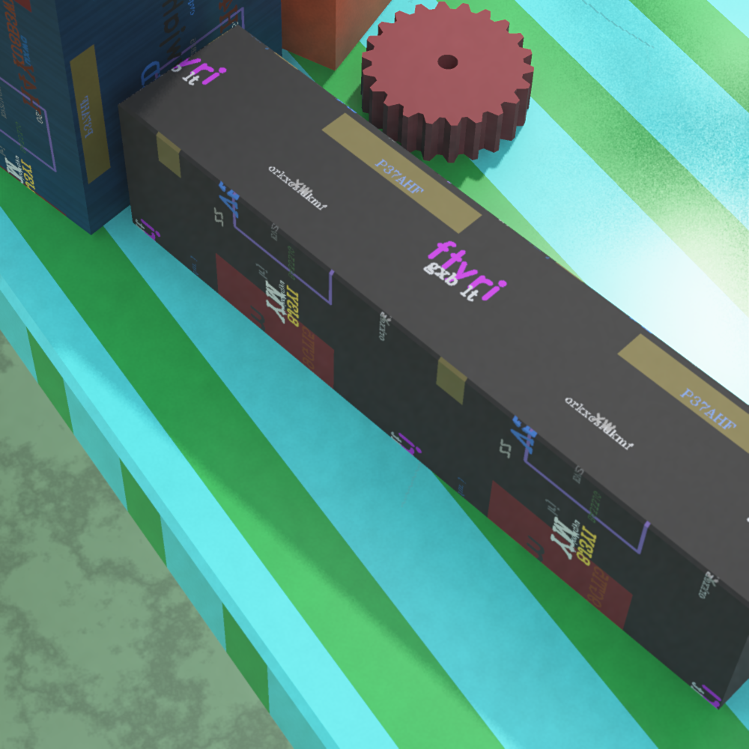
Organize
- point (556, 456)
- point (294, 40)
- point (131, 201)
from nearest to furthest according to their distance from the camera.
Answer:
point (556, 456) < point (131, 201) < point (294, 40)

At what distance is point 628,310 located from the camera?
0.49 meters

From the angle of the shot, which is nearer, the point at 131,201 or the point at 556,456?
the point at 556,456

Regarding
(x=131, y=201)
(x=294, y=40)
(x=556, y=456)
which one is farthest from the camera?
(x=294, y=40)

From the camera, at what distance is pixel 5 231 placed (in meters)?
0.50

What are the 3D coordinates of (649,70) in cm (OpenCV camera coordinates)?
(7.9, -8.8, 53.9)

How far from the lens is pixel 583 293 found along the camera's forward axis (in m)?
0.43

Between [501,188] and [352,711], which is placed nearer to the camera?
[352,711]

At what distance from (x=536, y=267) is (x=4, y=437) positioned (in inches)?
45.51

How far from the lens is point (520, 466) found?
1.384ft

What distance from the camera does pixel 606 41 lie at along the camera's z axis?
54.5 cm

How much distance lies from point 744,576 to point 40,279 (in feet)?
0.67

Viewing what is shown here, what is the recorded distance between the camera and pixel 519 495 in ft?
1.41

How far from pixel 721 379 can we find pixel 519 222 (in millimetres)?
71

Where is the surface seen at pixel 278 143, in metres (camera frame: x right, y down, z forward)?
(-0.023, -0.056, 0.456)

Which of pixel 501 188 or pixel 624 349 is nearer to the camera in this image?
pixel 624 349

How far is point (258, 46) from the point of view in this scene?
1.558 feet

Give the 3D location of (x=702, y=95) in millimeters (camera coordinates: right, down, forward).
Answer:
(94, -80, 534)

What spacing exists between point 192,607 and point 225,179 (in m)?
1.03

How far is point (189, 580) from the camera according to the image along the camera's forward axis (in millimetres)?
457

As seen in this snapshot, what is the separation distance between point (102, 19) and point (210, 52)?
3.6 centimetres

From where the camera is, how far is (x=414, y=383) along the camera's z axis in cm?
43.6

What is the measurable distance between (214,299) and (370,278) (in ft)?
0.22
